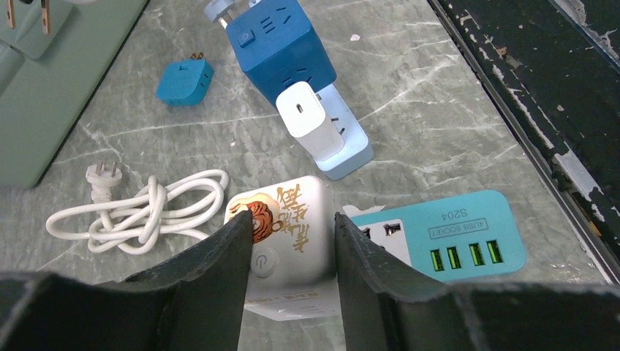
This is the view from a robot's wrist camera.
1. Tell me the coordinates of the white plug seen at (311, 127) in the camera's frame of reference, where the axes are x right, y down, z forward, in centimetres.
(0.1, -3.3, 20.8)
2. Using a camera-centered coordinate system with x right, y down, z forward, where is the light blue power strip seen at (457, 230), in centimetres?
(8.9, 3.2, 18.8)
